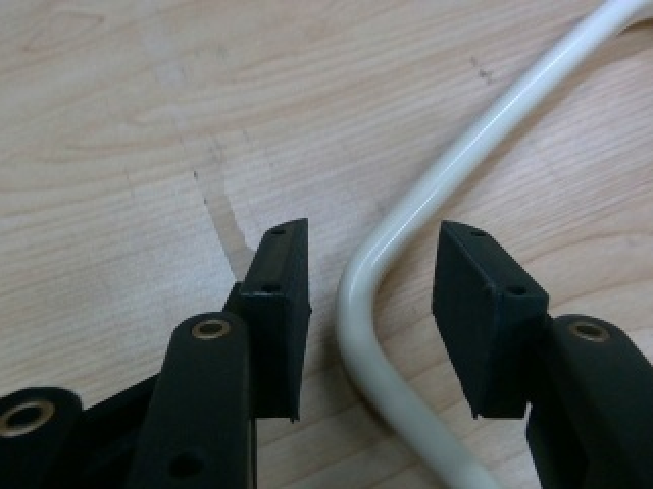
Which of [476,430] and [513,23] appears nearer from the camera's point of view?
[476,430]

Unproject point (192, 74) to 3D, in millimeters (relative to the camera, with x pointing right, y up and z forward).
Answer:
(-46, 59, 155)

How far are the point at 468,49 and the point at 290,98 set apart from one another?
0.061m

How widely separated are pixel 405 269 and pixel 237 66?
0.301 feet

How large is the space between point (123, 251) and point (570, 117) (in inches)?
5.63

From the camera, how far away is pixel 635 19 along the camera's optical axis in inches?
5.24

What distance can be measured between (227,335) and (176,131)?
99 millimetres

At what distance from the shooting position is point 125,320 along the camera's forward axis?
128 millimetres

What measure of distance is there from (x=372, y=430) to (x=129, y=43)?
0.510 ft

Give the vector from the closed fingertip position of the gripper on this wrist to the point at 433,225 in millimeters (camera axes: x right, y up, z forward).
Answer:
(20, 13, 15)

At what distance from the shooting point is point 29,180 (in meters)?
0.148

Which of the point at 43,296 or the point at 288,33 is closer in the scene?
the point at 43,296

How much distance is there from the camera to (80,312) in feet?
0.429

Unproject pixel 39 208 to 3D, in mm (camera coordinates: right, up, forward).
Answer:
(-93, 12, 144)

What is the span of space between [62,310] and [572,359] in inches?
5.23

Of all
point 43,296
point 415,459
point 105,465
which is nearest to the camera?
point 105,465

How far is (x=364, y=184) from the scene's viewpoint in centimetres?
13.4

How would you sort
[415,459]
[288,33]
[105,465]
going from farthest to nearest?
[288,33], [415,459], [105,465]

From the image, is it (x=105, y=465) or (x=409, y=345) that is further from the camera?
(x=409, y=345)

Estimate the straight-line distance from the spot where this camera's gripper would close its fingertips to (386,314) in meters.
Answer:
0.015

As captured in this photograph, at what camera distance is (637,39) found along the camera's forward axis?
140mm

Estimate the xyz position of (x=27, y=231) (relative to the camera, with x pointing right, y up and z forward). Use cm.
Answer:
(-9.5, 0.4, 14.1)

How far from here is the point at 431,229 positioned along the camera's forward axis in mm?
128

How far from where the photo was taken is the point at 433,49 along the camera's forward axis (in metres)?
0.147

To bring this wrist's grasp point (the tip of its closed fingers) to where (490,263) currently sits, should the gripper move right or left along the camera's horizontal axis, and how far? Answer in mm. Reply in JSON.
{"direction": "right", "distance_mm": 18}

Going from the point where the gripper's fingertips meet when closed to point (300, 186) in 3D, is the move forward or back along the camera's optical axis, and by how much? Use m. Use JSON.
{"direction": "forward", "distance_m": 0.023}

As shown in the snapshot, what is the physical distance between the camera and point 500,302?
7.0cm
